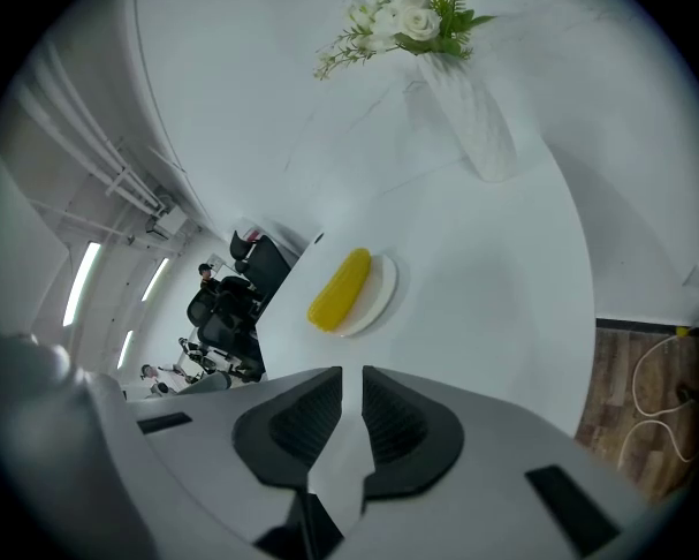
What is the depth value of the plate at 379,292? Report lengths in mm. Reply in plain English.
258 millimetres.
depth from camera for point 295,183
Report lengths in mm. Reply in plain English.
Roughly 727 millimetres.
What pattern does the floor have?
Brown wood grain planks
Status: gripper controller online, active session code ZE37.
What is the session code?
ZE37
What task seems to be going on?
Picking up or placing the corn
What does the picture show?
A gripper faces a white table holding a yellow corn cob on a white plate and a white vase of flowers, with an office-like room behind.
